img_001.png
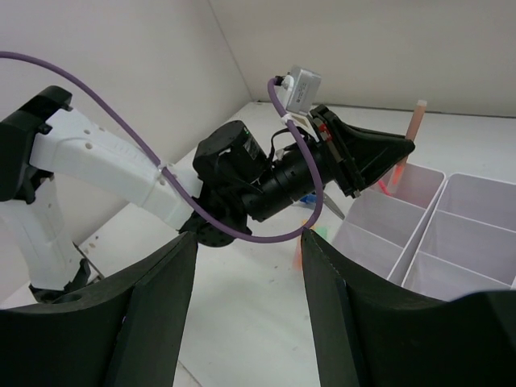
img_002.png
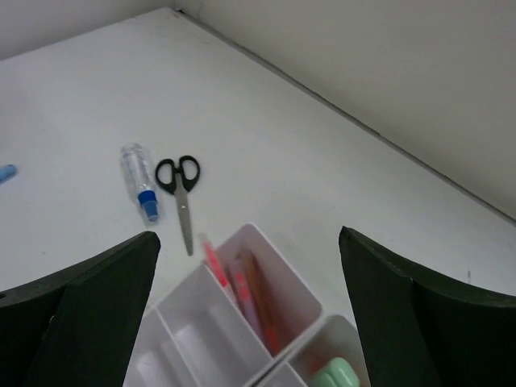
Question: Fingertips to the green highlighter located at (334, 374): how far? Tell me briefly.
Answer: Measured from the fingertips, the green highlighter located at (334, 374) is 13.0 cm away.

